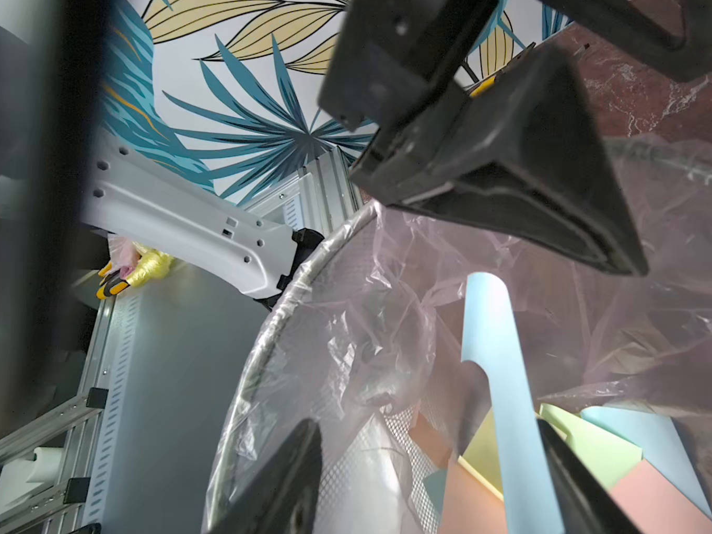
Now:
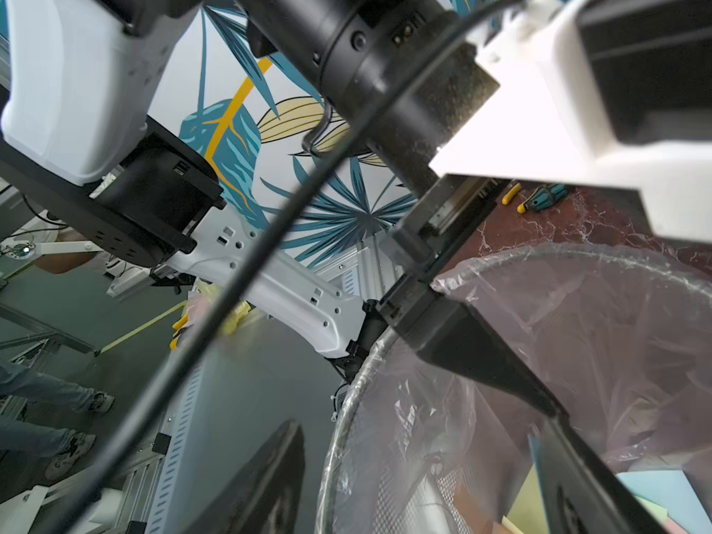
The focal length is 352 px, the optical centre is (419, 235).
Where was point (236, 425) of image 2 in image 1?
[177, 372]
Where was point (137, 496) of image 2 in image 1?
[78, 452]
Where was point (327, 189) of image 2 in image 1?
[252, 105]
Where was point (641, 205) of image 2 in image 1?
moved
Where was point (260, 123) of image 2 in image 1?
[145, 14]
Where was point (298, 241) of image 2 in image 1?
[227, 169]
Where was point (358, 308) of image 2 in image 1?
[286, 238]
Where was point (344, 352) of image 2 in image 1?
[275, 290]
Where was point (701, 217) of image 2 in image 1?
moved
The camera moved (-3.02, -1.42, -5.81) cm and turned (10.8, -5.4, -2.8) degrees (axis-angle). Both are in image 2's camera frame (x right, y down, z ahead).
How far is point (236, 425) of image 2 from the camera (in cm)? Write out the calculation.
Same point in image 1: (177, 372)
Lens distortion: small, but non-square pixels can throw off triangulation
Depth ≈ 60.1 cm
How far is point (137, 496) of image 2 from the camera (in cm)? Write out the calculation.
Same point in image 1: (78, 452)
Lens distortion: small, but non-square pixels can throw off triangulation
Depth ≈ 60.1 cm
